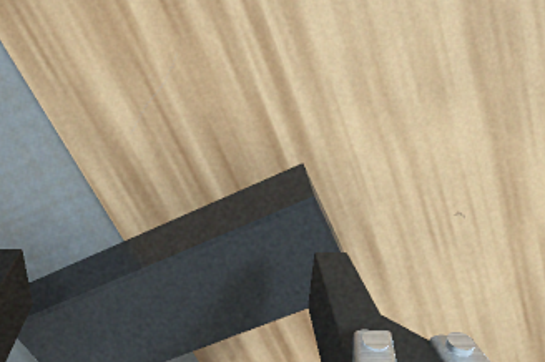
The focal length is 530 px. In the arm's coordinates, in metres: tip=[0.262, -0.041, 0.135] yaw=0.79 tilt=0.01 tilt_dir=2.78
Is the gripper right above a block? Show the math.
Block: pixel (180, 284)
Where the gripper would land: (182, 179)
Offset right in the image ≈ 0.001 m
Offset up in the image ≈ -0.025 m
Image right, in the arm's axes = (cos(yaw), sin(yaw)) = (cos(0.79), sin(0.79)) = (0.704, 0.710)
Image up, in the arm's axes = (-sin(yaw), cos(yaw)) = (-0.710, 0.704)
Move = offset right · image right + offset up · image up = 0.001 · (0.704, 0.710) + (-0.025) · (-0.710, 0.704) = (0.018, -0.017) m
Target = tip + move = (0.262, -0.041) + (0.018, -0.017) = (0.280, -0.058) m
Length of the move = √(0.018² + (-0.017)²) = 0.025 m
Lined up (within 0.02 m)? 0.025 ≥ 0.02, so no
